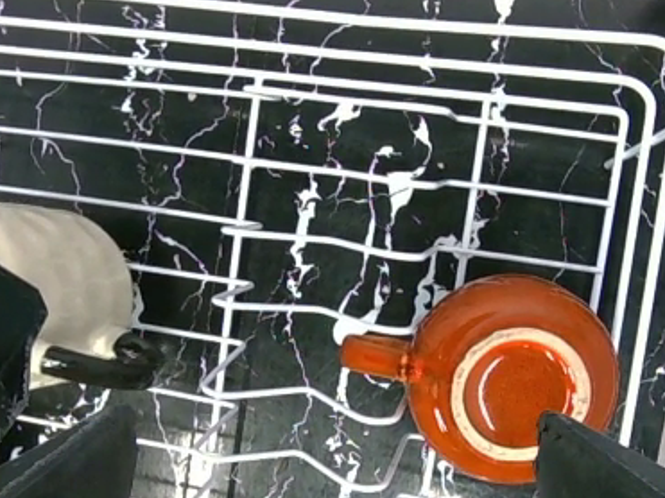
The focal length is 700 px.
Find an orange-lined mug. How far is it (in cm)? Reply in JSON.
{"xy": [513, 350], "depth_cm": 25.3}
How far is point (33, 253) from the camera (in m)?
0.28
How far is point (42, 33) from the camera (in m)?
0.38
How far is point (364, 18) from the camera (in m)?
0.35
